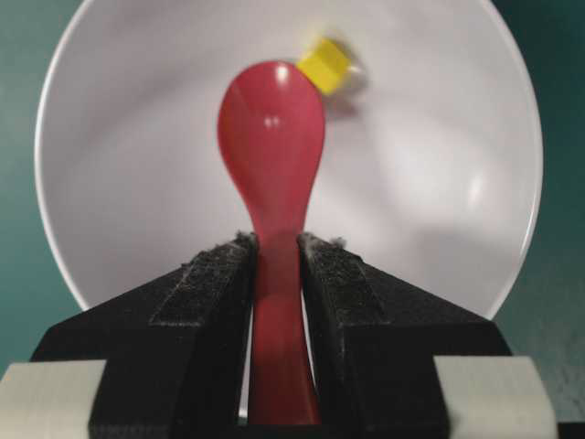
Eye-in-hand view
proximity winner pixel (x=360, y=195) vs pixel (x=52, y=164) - pixel (x=52, y=164)
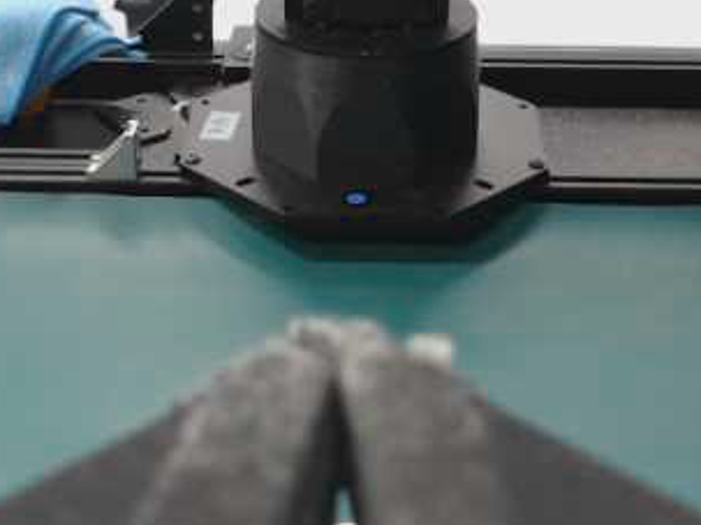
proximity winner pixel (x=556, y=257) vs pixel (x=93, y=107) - pixel (x=556, y=257)
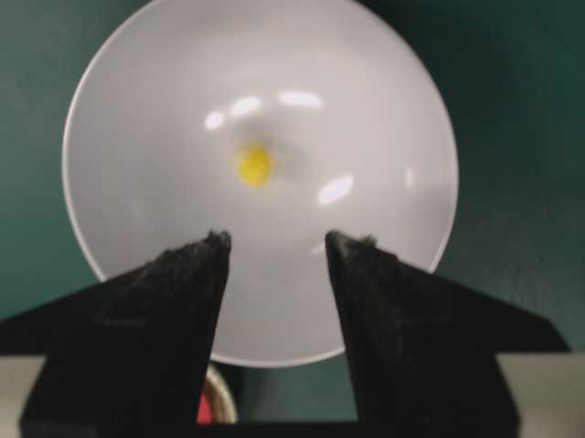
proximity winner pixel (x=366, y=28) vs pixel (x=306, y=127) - pixel (x=366, y=28)
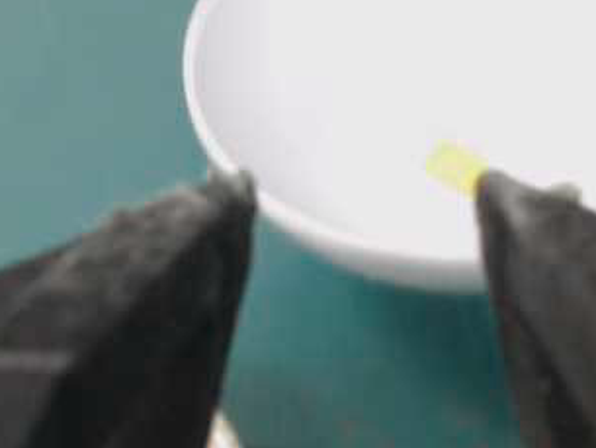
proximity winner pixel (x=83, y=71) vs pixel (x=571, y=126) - pixel (x=571, y=126)
